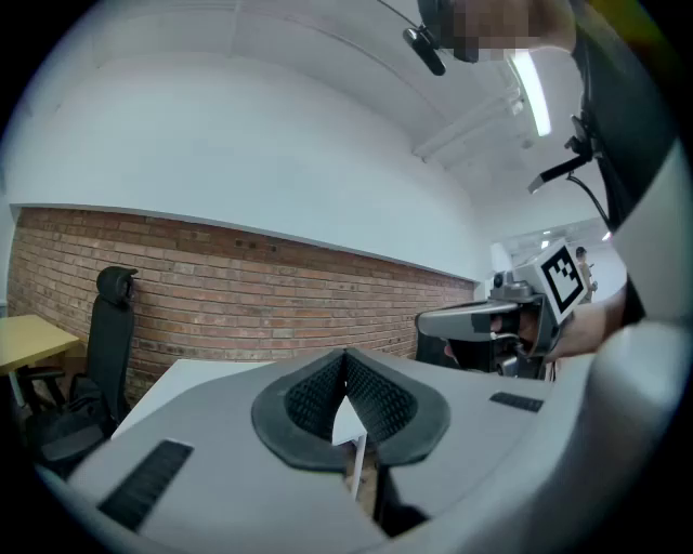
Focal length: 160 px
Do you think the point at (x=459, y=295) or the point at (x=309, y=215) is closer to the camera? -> The point at (x=309, y=215)
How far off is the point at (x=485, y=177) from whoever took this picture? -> Approximately 2.184 m
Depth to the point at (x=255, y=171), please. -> Approximately 0.696 m
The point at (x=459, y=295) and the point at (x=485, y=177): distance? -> Approximately 2.271 m
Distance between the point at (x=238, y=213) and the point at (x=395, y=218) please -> Approximately 1.088 m
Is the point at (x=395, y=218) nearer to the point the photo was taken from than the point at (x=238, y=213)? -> No
